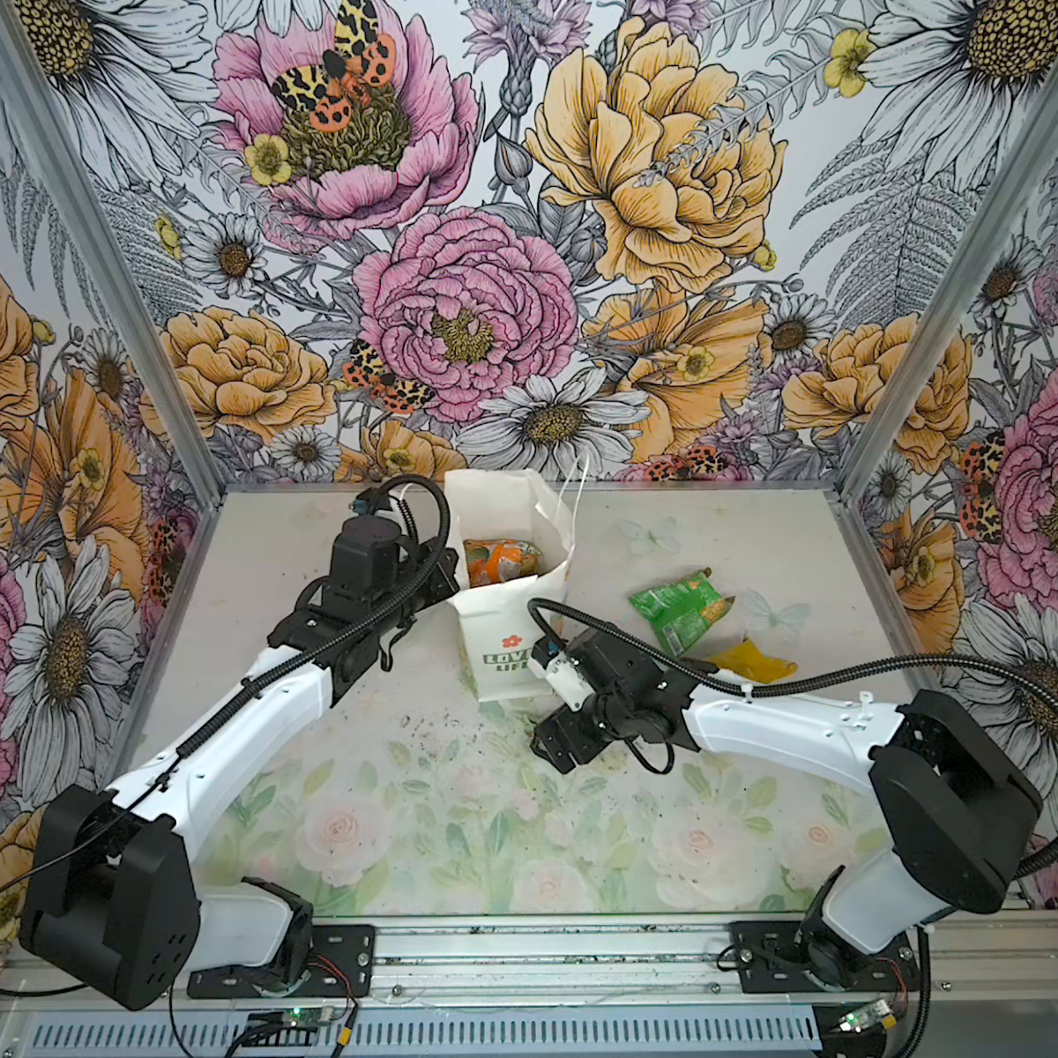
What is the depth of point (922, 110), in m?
0.811
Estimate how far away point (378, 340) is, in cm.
104.7
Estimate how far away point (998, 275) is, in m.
0.910
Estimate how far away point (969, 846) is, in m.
0.445
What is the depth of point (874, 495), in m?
1.218
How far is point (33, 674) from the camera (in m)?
0.807
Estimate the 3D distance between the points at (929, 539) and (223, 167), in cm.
115.4
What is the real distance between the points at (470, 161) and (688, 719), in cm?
72.8
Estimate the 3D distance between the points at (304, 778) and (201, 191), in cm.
78.3
